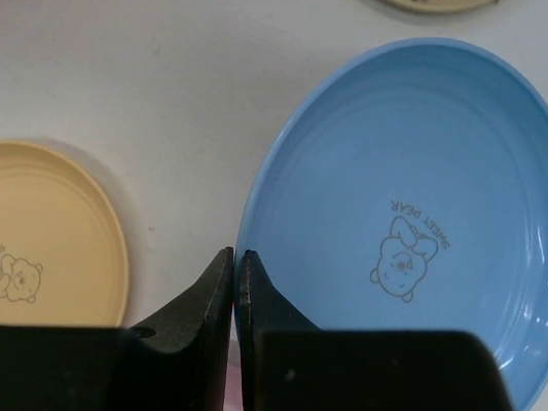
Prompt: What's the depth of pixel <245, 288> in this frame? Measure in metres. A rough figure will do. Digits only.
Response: 0.10

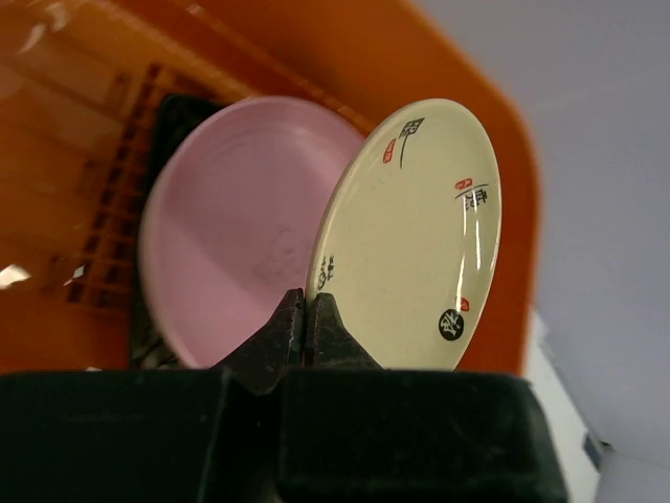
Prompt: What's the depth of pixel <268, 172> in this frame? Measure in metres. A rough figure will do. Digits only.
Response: 0.27

